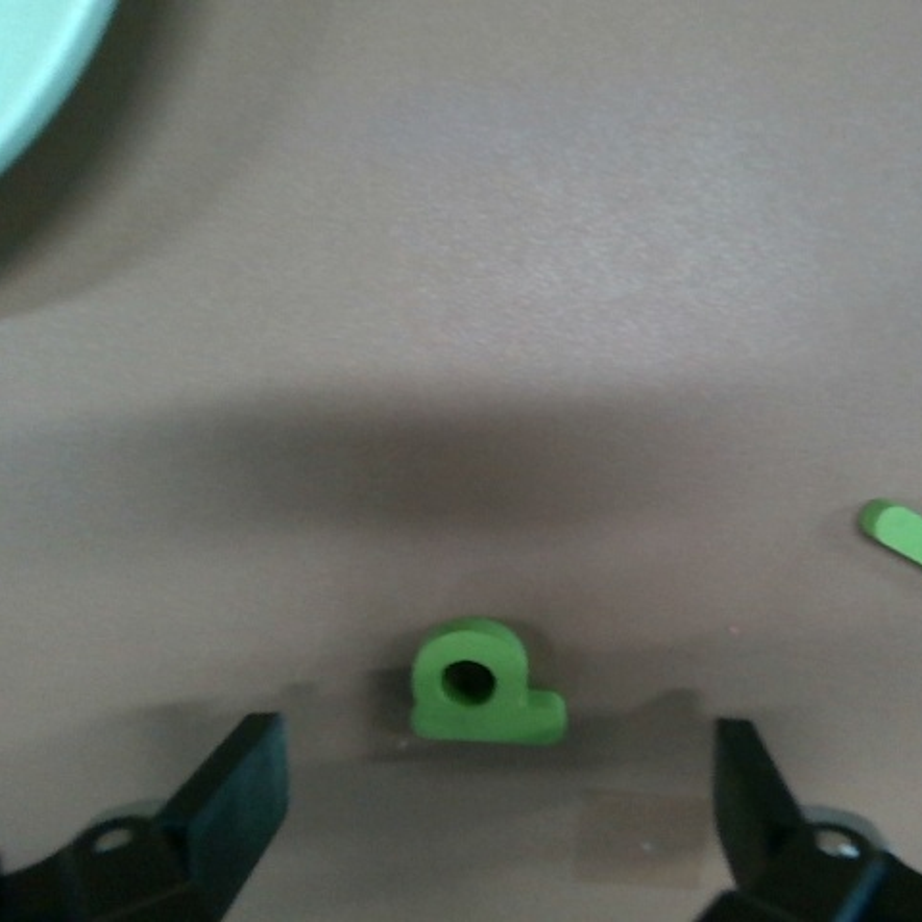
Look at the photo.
(1) If one arm comes in from the left edge of the photo and another from the right, which arm is farther from the green bar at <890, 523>, right or left?
Options: left | right
Solution: left
(2) Is the green bar most distant from the right or left edge of the photo?
Options: left | right
Solution: left
(3) Assuming grippers parked at each side edge of the image and the closer one picks things up, will the right gripper pick up the blue plate at <10, 56>?
Options: yes | no
Solution: no
(4) If arms enter from the left and right edges of the photo and the nearer arm always does the grasp, should the left arm take the blue plate at <10, 56>?
Options: no | yes
Solution: yes
